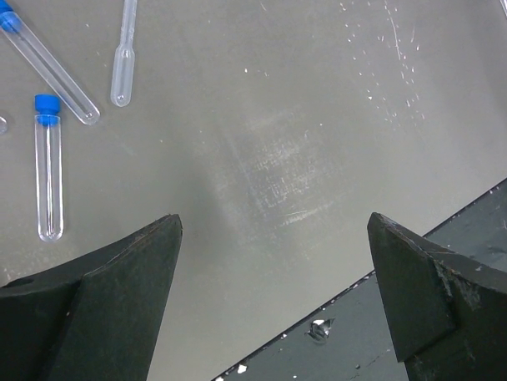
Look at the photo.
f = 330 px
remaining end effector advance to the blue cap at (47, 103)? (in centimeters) ~8 centimeters
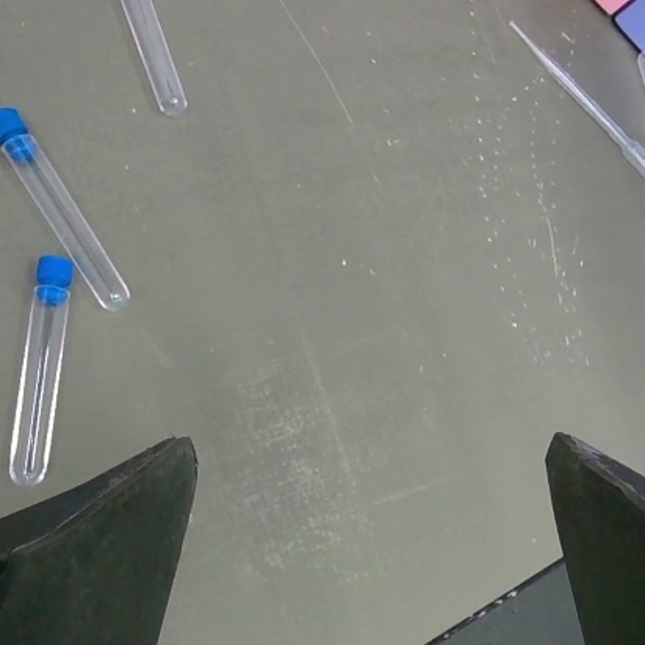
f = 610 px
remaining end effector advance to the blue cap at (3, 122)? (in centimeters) ~14 centimeters
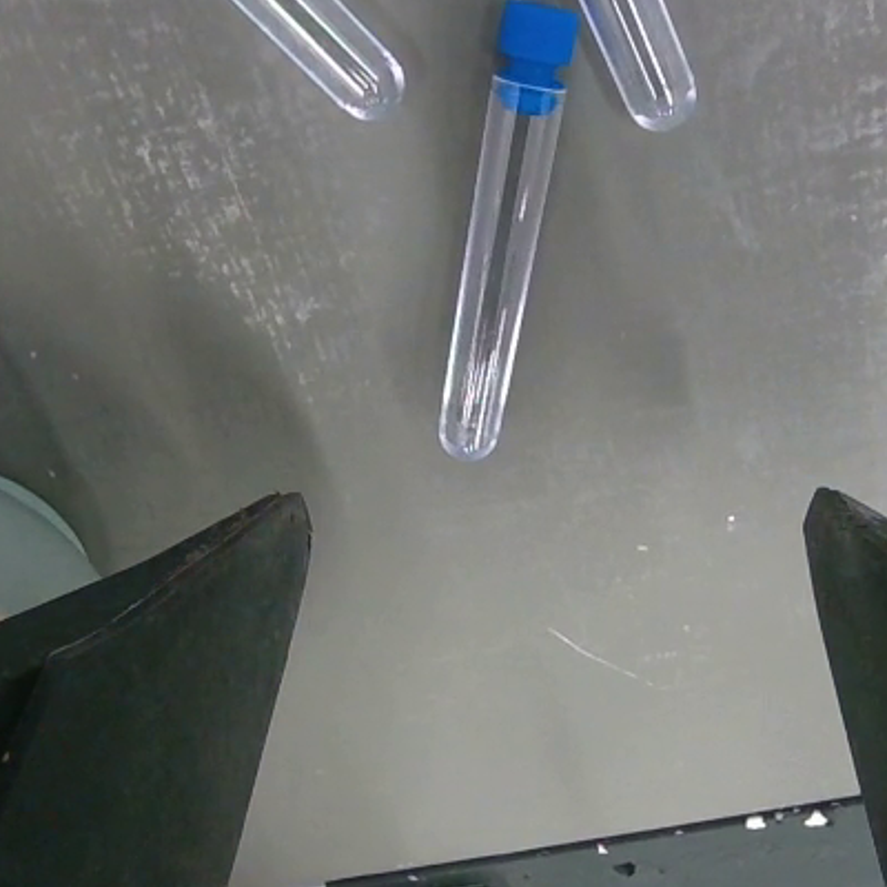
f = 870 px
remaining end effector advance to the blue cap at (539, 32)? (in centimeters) ~6 centimeters
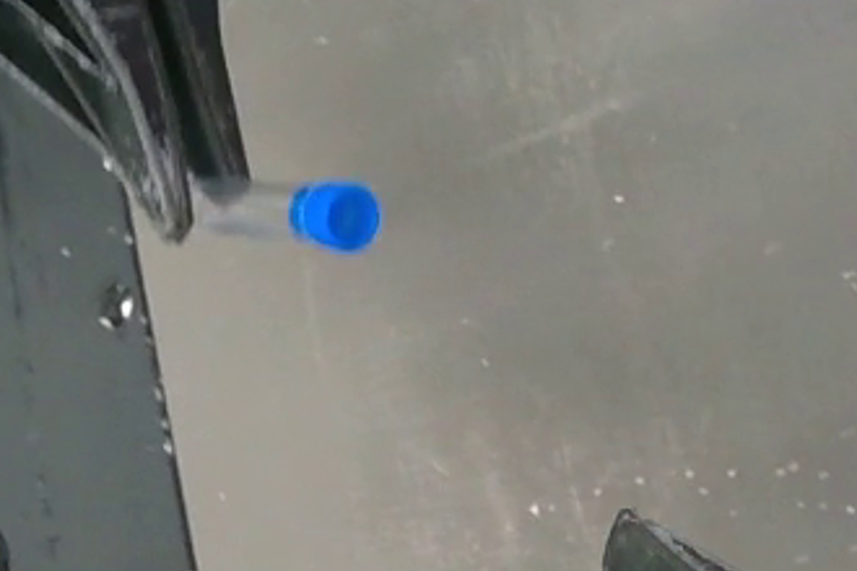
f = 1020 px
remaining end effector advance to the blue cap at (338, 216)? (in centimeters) ~7 centimeters
